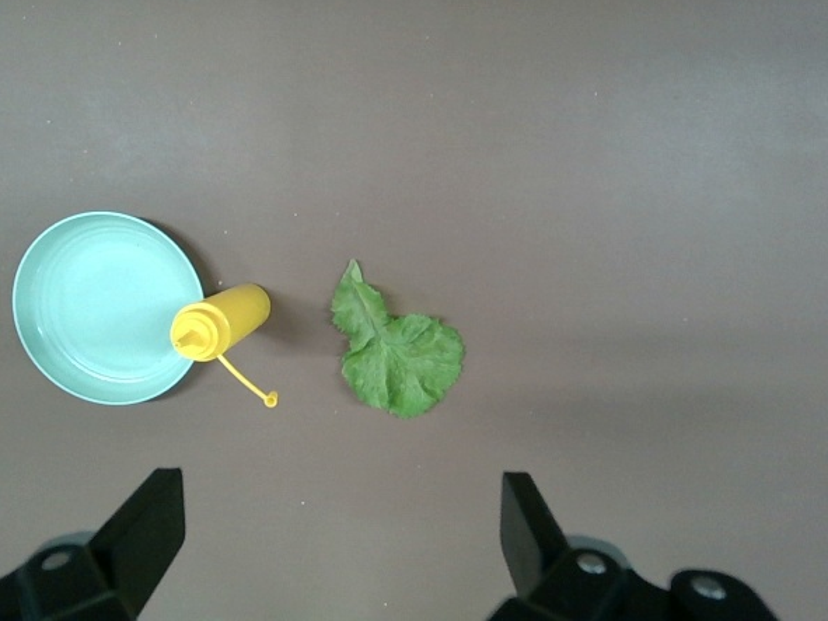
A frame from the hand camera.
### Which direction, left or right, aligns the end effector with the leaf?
Confirmed: right.

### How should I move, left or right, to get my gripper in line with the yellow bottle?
Going by the photo, left.

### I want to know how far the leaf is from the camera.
Depth: 558 millimeters.

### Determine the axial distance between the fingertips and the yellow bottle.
254 millimeters along the approach axis.

